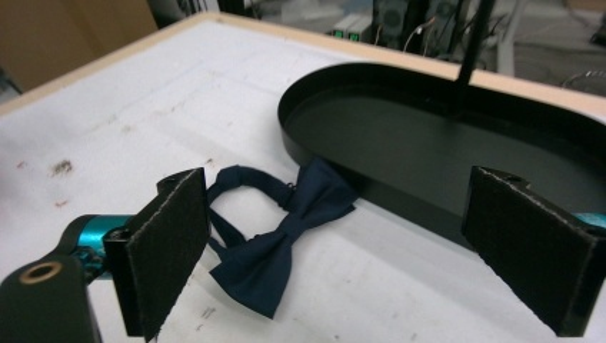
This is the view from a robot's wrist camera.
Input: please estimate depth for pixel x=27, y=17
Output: 127.2 cm
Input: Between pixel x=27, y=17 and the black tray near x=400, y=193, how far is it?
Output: 172.1 cm
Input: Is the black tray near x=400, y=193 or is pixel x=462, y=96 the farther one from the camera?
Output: pixel x=462, y=96
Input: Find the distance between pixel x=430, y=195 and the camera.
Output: 24.5 cm
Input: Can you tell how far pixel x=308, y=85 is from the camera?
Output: 33.8 cm
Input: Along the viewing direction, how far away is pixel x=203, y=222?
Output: 9.4 cm
